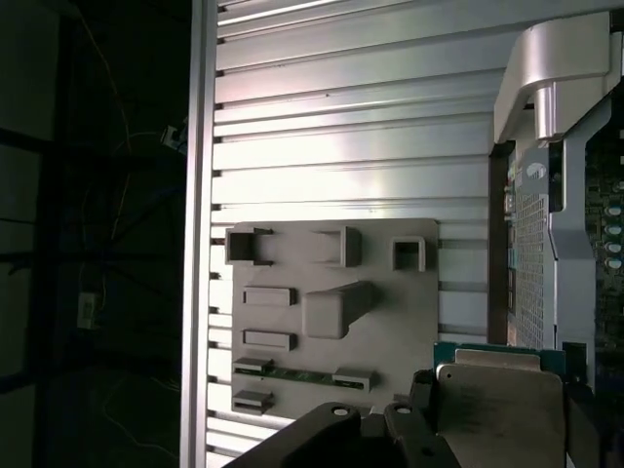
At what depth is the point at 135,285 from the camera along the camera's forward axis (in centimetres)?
147.0

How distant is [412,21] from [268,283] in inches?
11.08

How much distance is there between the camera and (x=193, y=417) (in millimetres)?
400

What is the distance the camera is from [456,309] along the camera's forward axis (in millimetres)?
330

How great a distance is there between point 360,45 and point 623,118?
0.224 m

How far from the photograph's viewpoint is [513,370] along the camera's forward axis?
5.81 inches

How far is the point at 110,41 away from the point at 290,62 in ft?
5.098

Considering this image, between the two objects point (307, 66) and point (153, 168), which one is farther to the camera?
point (153, 168)

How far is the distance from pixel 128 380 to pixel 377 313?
143.0 centimetres

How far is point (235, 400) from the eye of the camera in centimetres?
36.2

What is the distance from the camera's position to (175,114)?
1441 millimetres

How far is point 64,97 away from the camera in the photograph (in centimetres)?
163.3

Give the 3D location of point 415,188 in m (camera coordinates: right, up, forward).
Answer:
(0.095, 0.047, 0.346)

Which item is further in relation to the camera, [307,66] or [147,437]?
[147,437]

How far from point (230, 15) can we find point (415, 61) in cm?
21.2

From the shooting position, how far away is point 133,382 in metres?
1.459

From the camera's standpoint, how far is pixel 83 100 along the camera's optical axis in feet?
5.236

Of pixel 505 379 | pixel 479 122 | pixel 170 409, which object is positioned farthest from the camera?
pixel 170 409

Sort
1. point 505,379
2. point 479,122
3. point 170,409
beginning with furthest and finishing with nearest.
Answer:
point 170,409, point 479,122, point 505,379

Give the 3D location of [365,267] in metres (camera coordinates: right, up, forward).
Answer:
(0.050, -0.024, 0.352)

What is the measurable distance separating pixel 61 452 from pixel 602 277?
6.456ft

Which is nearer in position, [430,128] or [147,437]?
[430,128]

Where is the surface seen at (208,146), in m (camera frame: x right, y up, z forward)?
(-0.110, 0.102, 0.415)
